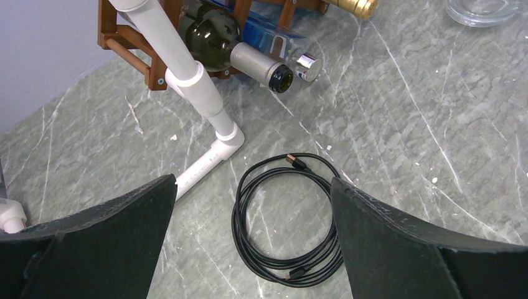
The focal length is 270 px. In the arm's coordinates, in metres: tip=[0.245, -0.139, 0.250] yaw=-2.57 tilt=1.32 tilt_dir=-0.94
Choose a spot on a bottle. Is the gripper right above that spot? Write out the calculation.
Bottle: at (210, 30)
Spot straight below the gripper: (295, 236)
Offset right in the picture ≈ -0.070 m
Offset up in the picture ≈ 0.201 m
Picture right, in the arm's axes = (cos(yaw), sin(yaw)) = (cos(-2.57), sin(-2.57)) = (-0.841, -0.541)
Picture up, in the arm's axes = (-sin(yaw), cos(yaw)) = (0.541, -0.841)
Move = offset right × picture right + offset up × picture up = -0.070 × (-0.841, -0.541) + 0.201 × (0.541, -0.841) = (0.168, -0.131) m
Target = tip + move = (0.245, -0.139) + (0.168, -0.131) = (0.413, -0.270) m
Distance to move = √(0.168² + (-0.131)²) = 0.213 m
Lined up (within 0.02 m)? 0.213 ≥ 0.02, so no
